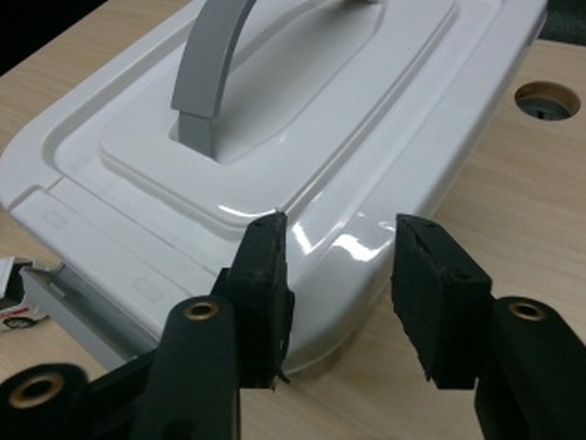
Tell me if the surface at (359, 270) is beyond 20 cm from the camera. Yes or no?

No.

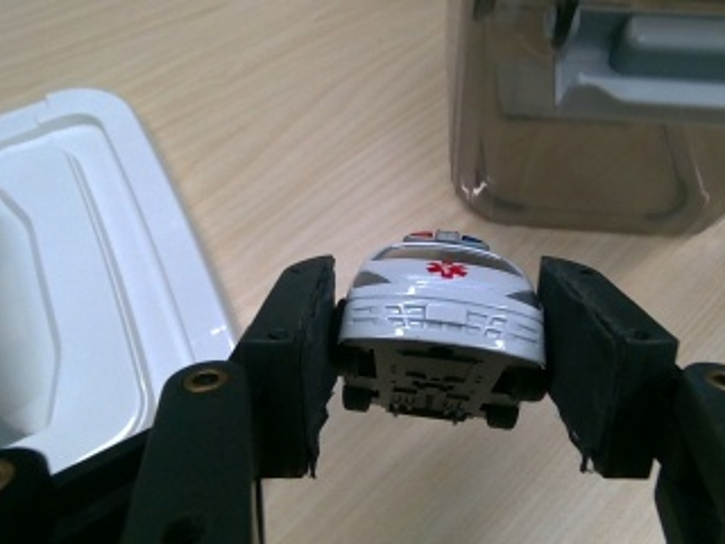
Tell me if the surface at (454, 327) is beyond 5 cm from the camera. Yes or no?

Yes.

